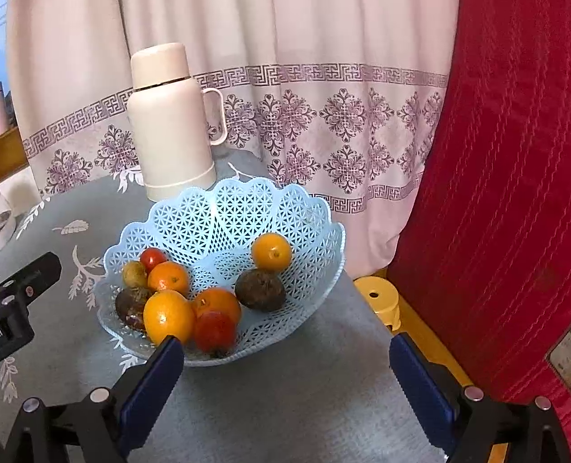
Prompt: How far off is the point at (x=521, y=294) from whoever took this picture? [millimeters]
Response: About 579 mm.

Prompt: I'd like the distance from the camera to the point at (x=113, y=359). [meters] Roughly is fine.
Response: The point at (x=113, y=359) sits about 0.18 m away.

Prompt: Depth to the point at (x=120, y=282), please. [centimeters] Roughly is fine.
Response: The depth is 22 cm.

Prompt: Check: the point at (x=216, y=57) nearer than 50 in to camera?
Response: yes

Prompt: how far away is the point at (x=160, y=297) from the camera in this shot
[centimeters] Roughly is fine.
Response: Close to 17 cm.

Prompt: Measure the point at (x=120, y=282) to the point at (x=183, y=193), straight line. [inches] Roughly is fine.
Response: 5 in

